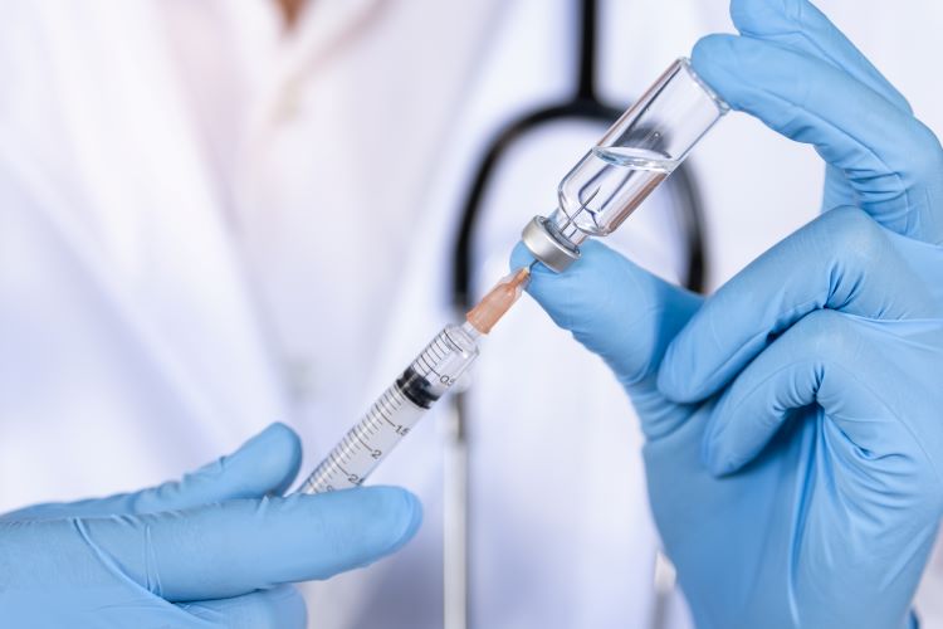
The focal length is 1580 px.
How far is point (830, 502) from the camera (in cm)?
37.3
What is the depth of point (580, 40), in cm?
48.1
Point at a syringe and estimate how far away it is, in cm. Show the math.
Position in the image: (414, 393)
Opposite edges: (318, 491), (529, 269)
Size in pixels = √((529 - 318)² + (491 - 269)²) = 306 px
Physical size ≈ 7.3 cm
Distance = focal length · physical size / size in pixels = 1580 · 7.3 / 306 = 37.7 cm
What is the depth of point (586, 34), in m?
0.48
